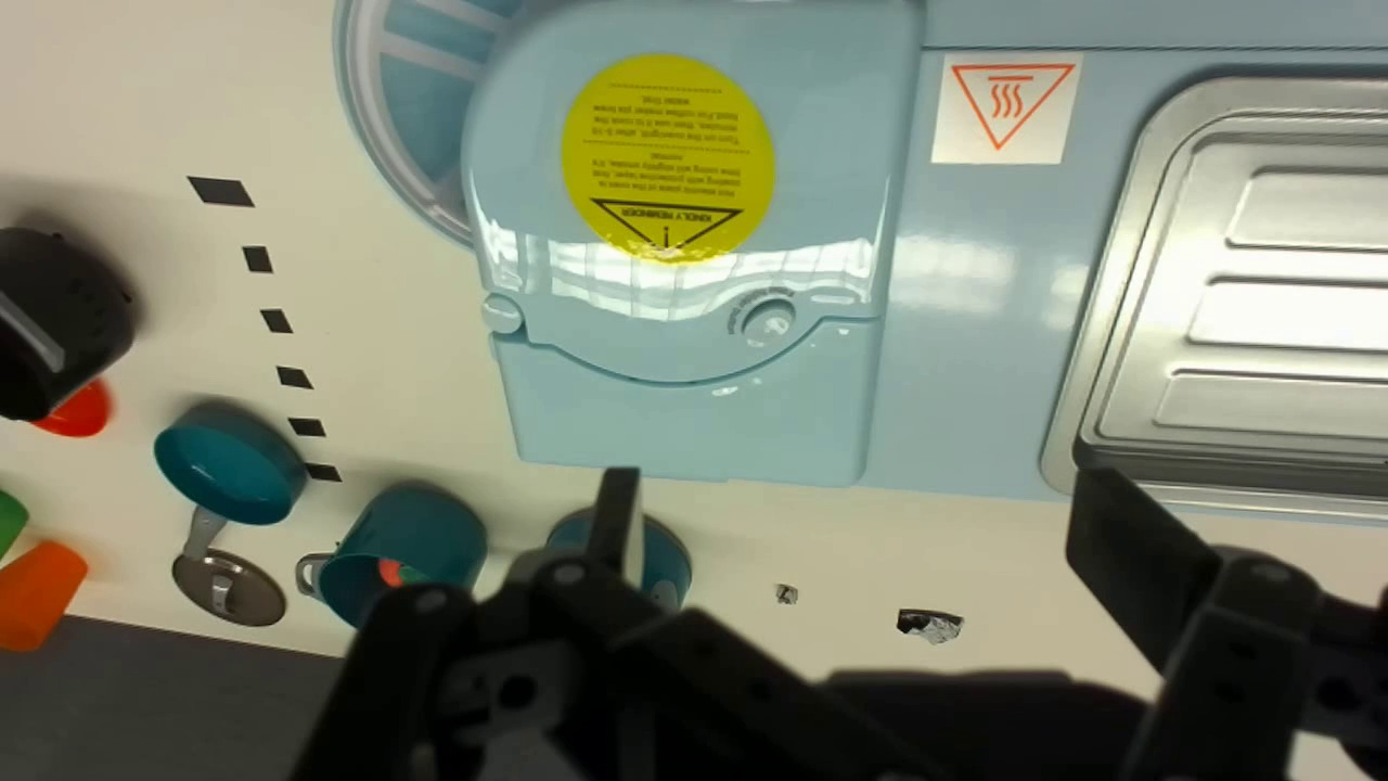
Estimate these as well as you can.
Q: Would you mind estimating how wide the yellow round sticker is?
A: ~6.5 centimetres
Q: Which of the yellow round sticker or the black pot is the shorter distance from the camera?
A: The yellow round sticker
